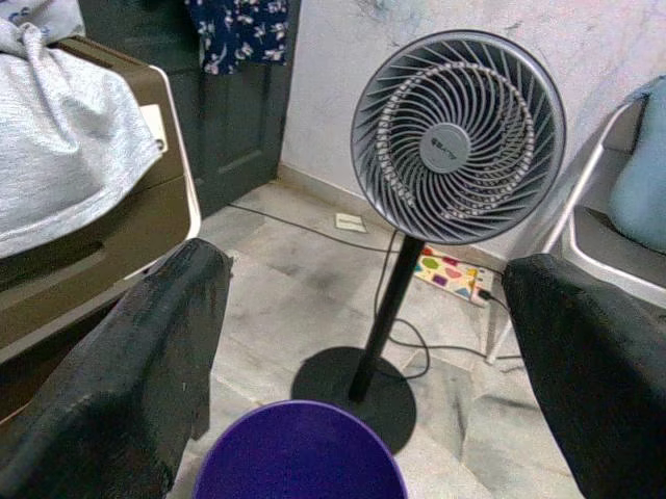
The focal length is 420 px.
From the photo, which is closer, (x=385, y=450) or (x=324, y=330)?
(x=385, y=450)

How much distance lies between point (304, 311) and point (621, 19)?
111.1cm

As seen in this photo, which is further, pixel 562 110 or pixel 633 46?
pixel 633 46

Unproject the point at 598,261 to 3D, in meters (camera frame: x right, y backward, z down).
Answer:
(0.607, -0.951, 0.034)

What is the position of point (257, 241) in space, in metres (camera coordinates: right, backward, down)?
(-0.240, -1.370, -0.015)

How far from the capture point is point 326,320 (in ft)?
3.840

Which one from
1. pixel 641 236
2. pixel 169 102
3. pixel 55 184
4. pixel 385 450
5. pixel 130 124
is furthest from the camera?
pixel 641 236

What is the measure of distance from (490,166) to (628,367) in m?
0.497

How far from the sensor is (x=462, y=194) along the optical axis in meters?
0.542

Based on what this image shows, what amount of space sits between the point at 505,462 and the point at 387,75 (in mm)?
869

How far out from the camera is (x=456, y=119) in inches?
20.24

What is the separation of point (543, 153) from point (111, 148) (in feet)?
1.499

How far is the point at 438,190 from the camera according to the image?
21.60 inches

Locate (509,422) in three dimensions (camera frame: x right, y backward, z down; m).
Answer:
(0.432, -1.019, 0.428)

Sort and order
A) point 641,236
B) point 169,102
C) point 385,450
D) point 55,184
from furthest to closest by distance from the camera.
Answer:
point 641,236 → point 385,450 → point 169,102 → point 55,184

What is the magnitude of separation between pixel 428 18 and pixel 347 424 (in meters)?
1.156

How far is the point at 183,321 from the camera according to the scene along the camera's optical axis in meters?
0.072

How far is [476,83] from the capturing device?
49.4cm

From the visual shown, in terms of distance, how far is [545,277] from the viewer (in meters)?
0.085

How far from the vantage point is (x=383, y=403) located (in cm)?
97.0

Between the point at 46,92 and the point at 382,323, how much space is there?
65.2cm

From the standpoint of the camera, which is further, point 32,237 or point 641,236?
point 641,236

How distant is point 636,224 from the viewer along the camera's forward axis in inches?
41.69
